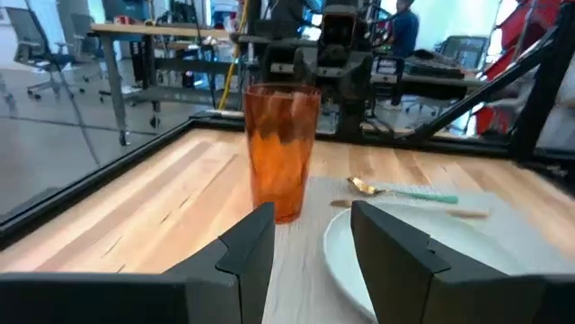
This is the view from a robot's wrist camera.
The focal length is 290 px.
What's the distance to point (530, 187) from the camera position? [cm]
About 50.3 cm.

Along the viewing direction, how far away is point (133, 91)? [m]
Looks like 3.008 m.

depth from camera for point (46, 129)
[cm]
About 283.1 cm from the camera.

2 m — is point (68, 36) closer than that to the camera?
No

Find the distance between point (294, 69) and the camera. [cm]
Approximately 38.6 cm.

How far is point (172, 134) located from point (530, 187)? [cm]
~68.4 cm

